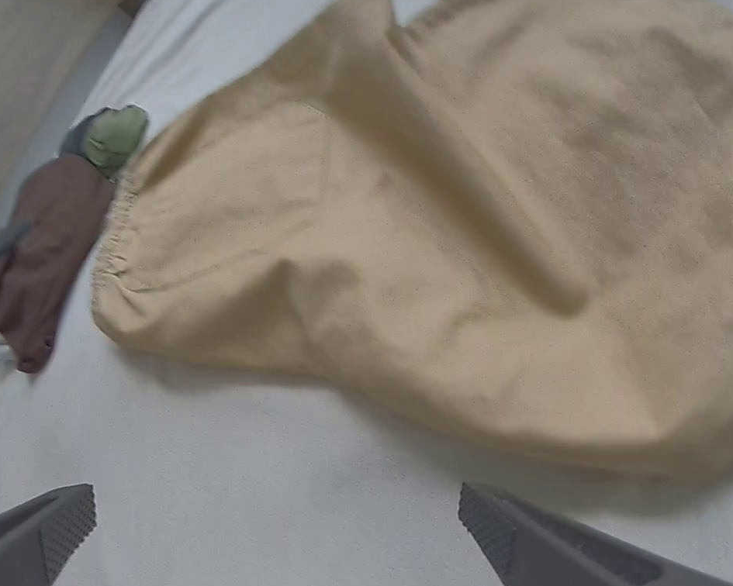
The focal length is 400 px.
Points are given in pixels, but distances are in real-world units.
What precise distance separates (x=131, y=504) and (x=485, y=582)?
0.214 meters

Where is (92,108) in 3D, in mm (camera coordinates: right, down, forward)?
(-590, -421, 704)

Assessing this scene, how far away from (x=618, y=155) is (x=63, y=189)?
584 mm

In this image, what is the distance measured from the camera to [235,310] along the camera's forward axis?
0.184 meters

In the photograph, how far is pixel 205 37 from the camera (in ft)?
1.563

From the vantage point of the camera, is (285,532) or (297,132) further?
(297,132)

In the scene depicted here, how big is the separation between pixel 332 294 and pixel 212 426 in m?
0.110

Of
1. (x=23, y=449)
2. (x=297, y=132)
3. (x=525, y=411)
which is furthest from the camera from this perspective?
(x=23, y=449)

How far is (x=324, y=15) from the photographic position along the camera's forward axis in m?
0.217

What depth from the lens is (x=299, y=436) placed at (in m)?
0.177

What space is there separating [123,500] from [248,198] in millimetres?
215

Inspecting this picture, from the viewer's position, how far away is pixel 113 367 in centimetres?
28.1

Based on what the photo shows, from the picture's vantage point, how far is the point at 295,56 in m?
0.243

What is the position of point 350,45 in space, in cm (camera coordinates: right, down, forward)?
(-0.4, -13.7, 20.3)

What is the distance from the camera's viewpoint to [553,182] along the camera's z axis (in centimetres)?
16.3

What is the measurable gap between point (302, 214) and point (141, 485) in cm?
19.7

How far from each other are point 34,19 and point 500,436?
1.356 m

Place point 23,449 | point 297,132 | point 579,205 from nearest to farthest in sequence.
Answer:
point 579,205 < point 297,132 < point 23,449

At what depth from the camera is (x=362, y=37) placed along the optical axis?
0.197m

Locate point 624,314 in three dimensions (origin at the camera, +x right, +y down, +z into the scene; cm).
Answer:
(9.0, 0.7, 13.2)

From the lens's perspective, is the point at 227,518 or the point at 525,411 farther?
the point at 227,518

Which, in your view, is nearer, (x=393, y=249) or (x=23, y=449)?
(x=393, y=249)

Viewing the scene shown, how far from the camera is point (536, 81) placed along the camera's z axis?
0.183 metres
